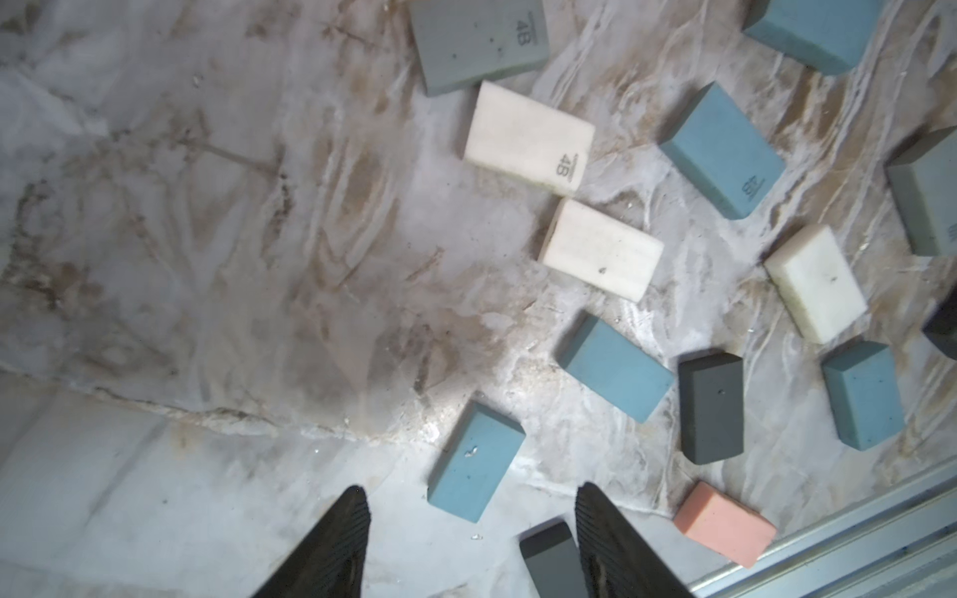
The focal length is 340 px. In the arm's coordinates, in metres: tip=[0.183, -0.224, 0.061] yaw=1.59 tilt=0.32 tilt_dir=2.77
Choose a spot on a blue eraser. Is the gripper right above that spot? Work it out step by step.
Blue eraser: pixel (476, 461)
Going straight down, the gripper lands at: (459, 415)
Gap right in the picture ≈ 0.007 m
Gap up in the picture ≈ -0.017 m
Picture right, in the arm's axes = (cos(yaw), sin(yaw)) = (cos(1.59), sin(1.59)) = (-0.019, 1.000)
Picture up, in the arm's axes = (-sin(yaw), cos(yaw)) = (-1.000, -0.019)
Move = gap right * picture right + gap up * picture up = 0.007 * (-0.019, 1.000) + (-0.017) * (-1.000, -0.019) = (0.017, 0.007) m
New position = tip + move = (0.183, -0.224) + (0.017, 0.007) = (0.200, -0.217) m
Distance to move = sqrt(0.017^2 + 0.007^2) = 0.018 m
Lined up (within 0.02 m)? 0.018 < 0.02, so yes
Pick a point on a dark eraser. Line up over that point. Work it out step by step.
Dark eraser: pixel (549, 562)
Going straight down, the gripper lands at: (459, 415)
Gap right in the picture ≈ 0.040 m
Gap up in the picture ≈ -0.067 m
Picture right, in the arm's axes = (cos(yaw), sin(yaw)) = (cos(1.59), sin(1.59)) = (-0.019, 1.000)
Picture up, in the arm's axes = (-sin(yaw), cos(yaw)) = (-1.000, -0.019)
Move = gap right * picture right + gap up * picture up = 0.040 * (-0.019, 1.000) + (-0.067) * (-1.000, -0.019) = (0.066, 0.041) m
New position = tip + move = (0.183, -0.224) + (0.066, 0.041) = (0.249, -0.183) m
Distance to move = sqrt(0.066^2 + 0.041^2) = 0.078 m
Lined up before moving (within 0.02 m)? 0.078 >= 0.02, so no
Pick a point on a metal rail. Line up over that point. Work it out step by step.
Metal rail: pixel (854, 543)
Going straight down, the gripper lands at: (459, 415)
Gap right in the picture ≈ 0.215 m
Gap up in the picture ≈ -0.085 m
Picture right, in the arm's axes = (cos(yaw), sin(yaw)) = (cos(1.59), sin(1.59)) = (-0.019, 1.000)
Picture up, in the arm's axes = (-sin(yaw), cos(yaw)) = (-1.000, -0.019)
Move = gap right * picture right + gap up * picture up = 0.215 * (-0.019, 1.000) + (-0.085) * (-1.000, -0.019) = (0.081, 0.217) m
New position = tip + move = (0.183, -0.224) + (0.081, 0.217) = (0.264, -0.007) m
Distance to move = sqrt(0.081^2 + 0.217^2) = 0.232 m
Lined up before moving (within 0.02 m)? 0.232 >= 0.02, so no
